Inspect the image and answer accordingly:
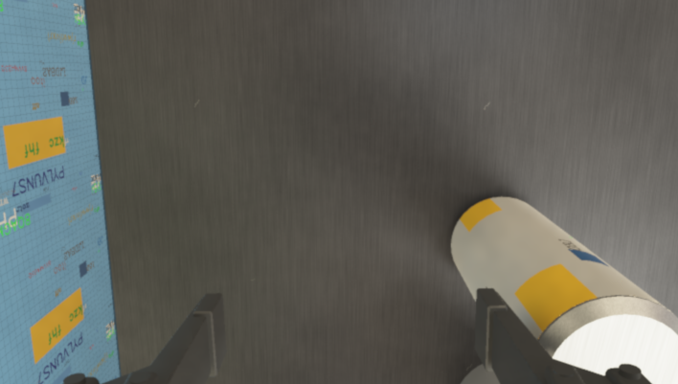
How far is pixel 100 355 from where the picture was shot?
2.388ft

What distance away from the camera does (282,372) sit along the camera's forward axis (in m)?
0.311

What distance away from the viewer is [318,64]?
26.9 cm

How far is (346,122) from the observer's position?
27.6 cm

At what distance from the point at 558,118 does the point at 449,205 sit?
2.90 inches

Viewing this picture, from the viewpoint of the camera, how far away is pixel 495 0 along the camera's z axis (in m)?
0.260

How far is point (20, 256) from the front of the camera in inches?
21.55

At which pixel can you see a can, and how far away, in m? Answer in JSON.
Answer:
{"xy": [572, 296], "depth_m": 0.164}

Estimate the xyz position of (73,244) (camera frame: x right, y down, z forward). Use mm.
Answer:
(-333, 66, 652)

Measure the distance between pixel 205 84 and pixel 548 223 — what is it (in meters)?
0.184

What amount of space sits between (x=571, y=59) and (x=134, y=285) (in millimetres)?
270

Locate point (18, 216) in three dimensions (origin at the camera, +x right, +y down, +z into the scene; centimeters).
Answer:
(-33.4, 2.6, 54.3)

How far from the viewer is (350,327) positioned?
0.996ft

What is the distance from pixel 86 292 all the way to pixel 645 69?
0.677m

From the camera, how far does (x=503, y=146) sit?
0.277 m
